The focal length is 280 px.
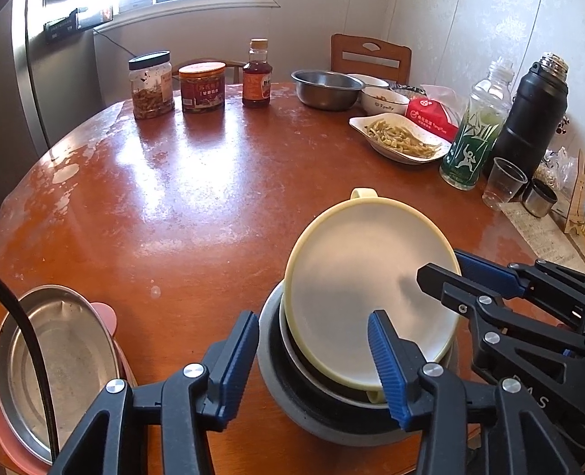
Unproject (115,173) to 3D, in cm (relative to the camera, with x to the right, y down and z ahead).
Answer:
(-28.0, -10.0, 35.9)

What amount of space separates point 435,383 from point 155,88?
0.630 meters

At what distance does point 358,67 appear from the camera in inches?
42.67

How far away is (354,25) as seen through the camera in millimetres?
1115

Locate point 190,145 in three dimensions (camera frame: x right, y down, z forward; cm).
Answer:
(-17.1, -15.1, 41.7)

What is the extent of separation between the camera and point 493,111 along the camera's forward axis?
285 mm

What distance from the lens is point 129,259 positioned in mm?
255

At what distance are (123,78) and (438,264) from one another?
1.527 meters

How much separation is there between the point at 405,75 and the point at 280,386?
4.742ft

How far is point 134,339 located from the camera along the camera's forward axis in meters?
0.198

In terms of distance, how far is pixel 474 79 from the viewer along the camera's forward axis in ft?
2.483

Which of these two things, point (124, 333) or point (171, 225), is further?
point (171, 225)

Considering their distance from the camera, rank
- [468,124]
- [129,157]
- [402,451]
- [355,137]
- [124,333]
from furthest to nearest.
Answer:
[355,137]
[129,157]
[468,124]
[124,333]
[402,451]

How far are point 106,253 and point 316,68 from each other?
1.401 m

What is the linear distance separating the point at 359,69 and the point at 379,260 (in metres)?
1.247

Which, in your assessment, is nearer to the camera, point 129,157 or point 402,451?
point 402,451

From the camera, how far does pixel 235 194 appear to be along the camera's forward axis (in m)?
0.335

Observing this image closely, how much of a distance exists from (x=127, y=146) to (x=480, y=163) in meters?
0.601

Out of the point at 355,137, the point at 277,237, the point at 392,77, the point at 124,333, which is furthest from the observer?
the point at 392,77

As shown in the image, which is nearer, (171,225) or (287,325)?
(287,325)

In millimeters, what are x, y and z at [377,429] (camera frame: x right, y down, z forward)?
(49, 115, 130)

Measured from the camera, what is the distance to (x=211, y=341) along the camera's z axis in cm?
20.6

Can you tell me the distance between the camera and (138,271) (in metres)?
0.246
